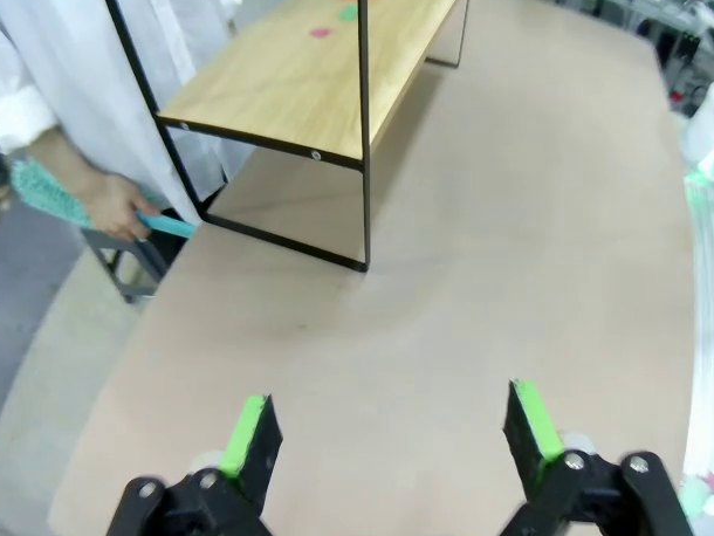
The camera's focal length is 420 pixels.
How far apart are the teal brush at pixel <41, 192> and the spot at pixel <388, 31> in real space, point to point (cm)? 59.0 centimetres
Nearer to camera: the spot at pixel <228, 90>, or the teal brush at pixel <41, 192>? The spot at pixel <228, 90>
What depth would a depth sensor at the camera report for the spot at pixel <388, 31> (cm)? 38.6 centimetres
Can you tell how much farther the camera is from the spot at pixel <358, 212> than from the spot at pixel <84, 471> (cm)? 14.2 centimetres
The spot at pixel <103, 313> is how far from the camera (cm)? 136.5 centimetres
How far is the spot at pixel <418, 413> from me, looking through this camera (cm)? 36.0 centimetres
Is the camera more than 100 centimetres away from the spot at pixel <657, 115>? No
